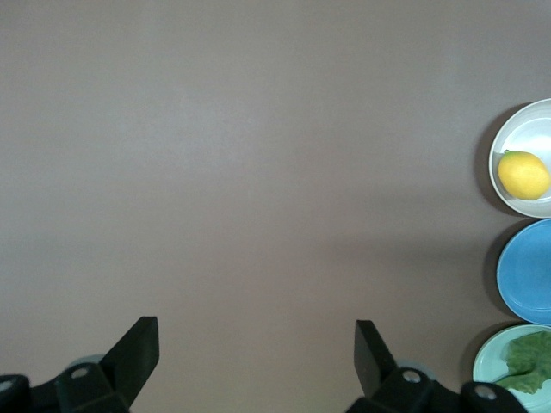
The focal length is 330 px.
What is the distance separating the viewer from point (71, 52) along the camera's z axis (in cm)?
59.5

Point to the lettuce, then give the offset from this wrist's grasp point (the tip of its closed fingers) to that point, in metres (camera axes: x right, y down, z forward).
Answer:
[529,356], offset (0.473, 0.207, 0.445)

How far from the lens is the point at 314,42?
1.869ft

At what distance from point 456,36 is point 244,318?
630 millimetres

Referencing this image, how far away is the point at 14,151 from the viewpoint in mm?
627

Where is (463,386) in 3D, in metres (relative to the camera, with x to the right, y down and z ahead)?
(0.056, 0.053, 0.099)

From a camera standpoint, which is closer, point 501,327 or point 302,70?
point 302,70

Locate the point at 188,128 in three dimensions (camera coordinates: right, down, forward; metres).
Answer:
(-0.163, -0.148, 0.603)

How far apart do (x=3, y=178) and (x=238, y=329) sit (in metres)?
0.537

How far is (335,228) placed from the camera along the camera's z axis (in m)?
0.614

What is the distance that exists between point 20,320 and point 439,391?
2.737ft

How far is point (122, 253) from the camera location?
0.645 m

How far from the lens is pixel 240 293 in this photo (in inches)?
25.29

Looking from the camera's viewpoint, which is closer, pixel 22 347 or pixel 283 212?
pixel 283 212

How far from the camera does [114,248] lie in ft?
2.113

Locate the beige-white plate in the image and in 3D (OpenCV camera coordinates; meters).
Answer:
[534, 129], at (0.431, -0.136, 0.556)

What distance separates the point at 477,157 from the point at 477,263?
0.193 meters

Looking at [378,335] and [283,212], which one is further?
[283,212]

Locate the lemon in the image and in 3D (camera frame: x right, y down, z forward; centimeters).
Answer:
[524, 175], at (39.2, -5.6, 52.6)

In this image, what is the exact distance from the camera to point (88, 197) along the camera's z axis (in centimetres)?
63.2
